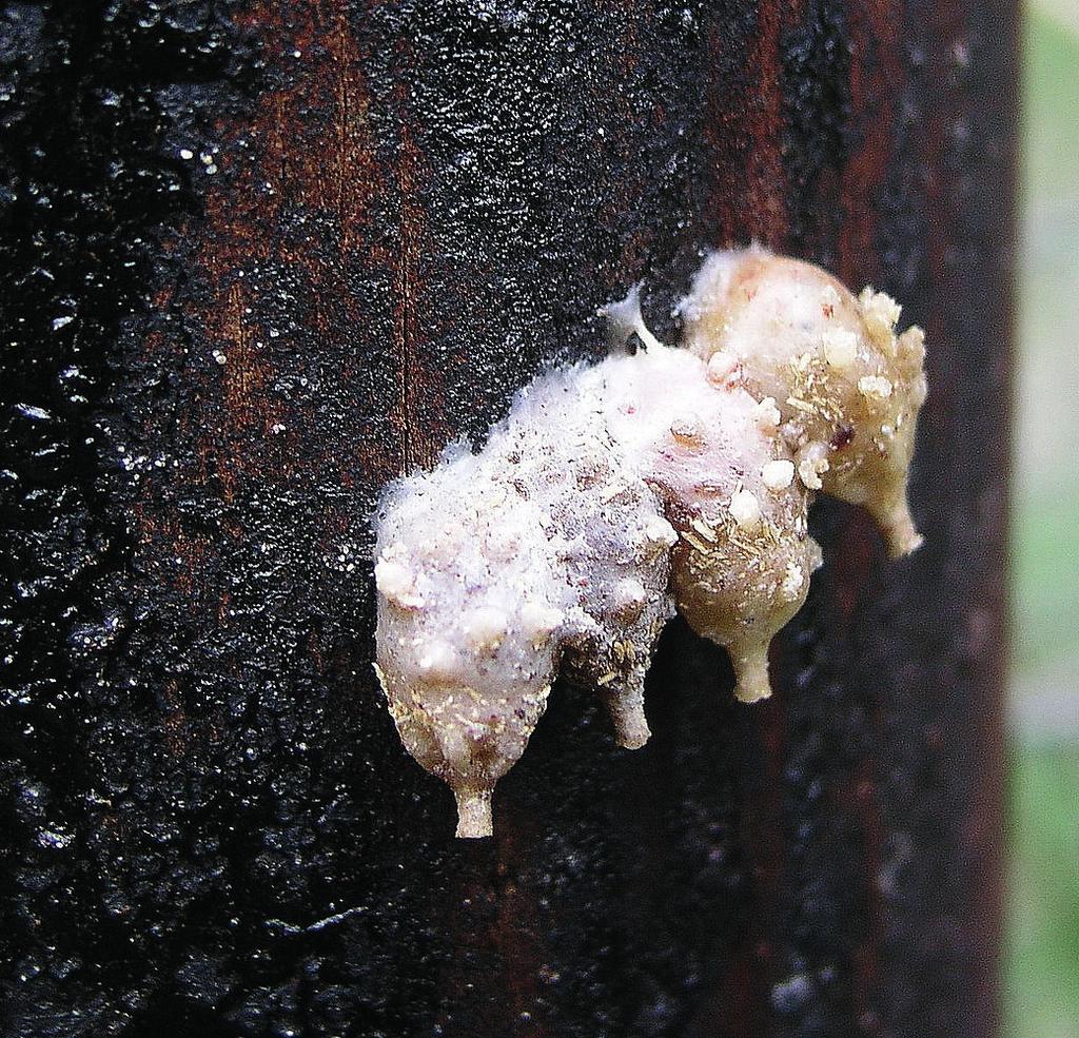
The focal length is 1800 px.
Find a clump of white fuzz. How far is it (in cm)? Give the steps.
Pixel: (638, 512)
Opposite edges: (392, 707), (897, 310)
Span in pixels = √((897 - 392)² + (707 - 310)²) = 642 px
Actual span ≈ 3.6 cm
Depth = focal length × actual span / span in pixels = 1800 × 3.6 / 642 = 10.1 cm
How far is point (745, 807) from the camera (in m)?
0.123
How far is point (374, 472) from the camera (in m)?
0.102
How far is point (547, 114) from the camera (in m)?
0.101
